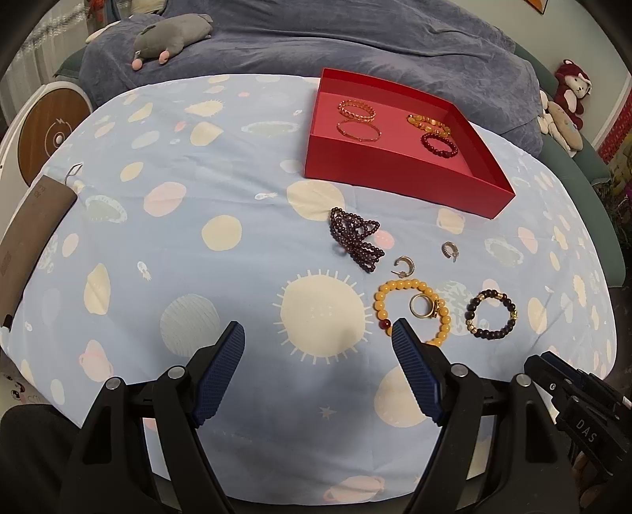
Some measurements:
Query: The surface at (365, 176) is it farther from camera than the surface at (200, 99)? (Y/N)
Result: N
Query: what is distance of the surface at (447, 221) to the camera
Result: Around 23.1 cm
Query: camera to the surface at (481, 199) distance pls
Result: Around 22.3 cm
